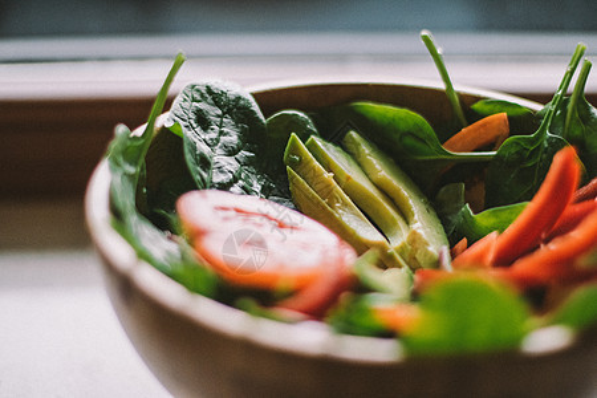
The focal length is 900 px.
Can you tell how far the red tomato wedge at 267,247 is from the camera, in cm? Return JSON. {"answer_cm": 31}
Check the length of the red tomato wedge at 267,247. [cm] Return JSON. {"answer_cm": 6}
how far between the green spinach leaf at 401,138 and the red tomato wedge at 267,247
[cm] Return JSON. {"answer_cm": 10}
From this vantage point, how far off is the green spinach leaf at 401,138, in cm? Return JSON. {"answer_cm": 38}
